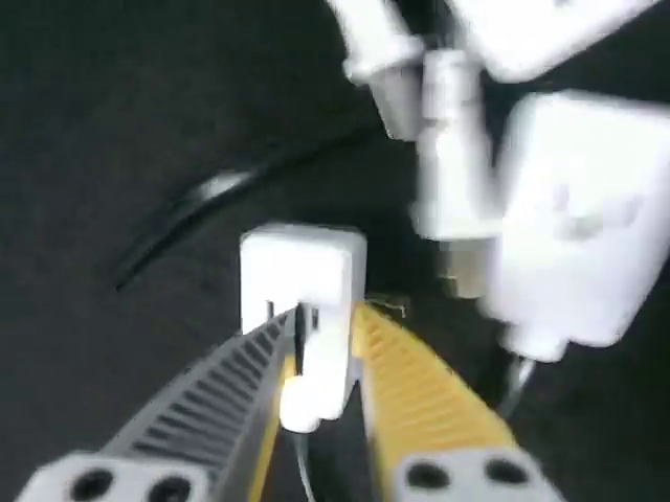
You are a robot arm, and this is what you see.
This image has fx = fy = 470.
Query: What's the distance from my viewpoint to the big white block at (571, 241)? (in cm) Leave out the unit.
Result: 8.2
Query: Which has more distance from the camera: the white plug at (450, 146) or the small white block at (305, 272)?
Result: small white block
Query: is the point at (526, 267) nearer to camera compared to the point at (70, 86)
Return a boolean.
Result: True
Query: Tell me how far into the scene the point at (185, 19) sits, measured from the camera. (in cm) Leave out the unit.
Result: 10.9
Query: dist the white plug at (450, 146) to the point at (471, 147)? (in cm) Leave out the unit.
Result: 0.4
